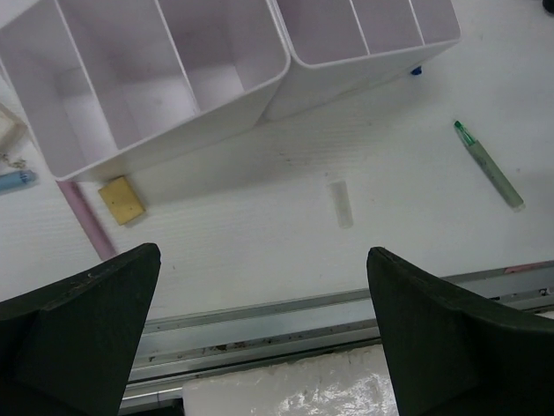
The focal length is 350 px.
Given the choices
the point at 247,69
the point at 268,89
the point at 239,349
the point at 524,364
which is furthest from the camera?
the point at 239,349

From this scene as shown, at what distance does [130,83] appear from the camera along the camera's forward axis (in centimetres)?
27.1

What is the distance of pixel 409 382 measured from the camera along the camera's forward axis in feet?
0.34

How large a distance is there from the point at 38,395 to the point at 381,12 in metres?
0.27

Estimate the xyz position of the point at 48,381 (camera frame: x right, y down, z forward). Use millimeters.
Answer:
(-52, 40, 77)

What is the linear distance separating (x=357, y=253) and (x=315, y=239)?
0.04 m

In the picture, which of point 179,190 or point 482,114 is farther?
point 482,114

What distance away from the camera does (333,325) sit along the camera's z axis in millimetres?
309

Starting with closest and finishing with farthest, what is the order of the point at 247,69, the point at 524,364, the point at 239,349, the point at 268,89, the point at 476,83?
the point at 524,364 → the point at 268,89 → the point at 247,69 → the point at 239,349 → the point at 476,83

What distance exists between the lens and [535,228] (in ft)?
1.11

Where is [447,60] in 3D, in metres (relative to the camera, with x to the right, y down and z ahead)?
(0.157, -0.136, 0.317)

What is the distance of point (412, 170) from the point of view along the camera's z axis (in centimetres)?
31.5

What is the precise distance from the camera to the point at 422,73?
0.31 m

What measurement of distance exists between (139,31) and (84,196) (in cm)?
13.2

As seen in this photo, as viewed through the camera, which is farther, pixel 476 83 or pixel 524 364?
pixel 476 83

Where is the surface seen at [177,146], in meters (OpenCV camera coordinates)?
(-0.069, -0.042, 0.238)

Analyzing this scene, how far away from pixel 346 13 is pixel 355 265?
0.656 feet

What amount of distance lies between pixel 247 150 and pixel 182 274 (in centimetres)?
11.7

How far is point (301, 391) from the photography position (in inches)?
11.98

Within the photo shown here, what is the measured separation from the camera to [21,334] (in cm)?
6.8

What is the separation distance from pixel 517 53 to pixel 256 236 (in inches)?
11.91

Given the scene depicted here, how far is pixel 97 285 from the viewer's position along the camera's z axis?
0.320 feet

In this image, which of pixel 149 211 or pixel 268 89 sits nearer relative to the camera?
pixel 268 89
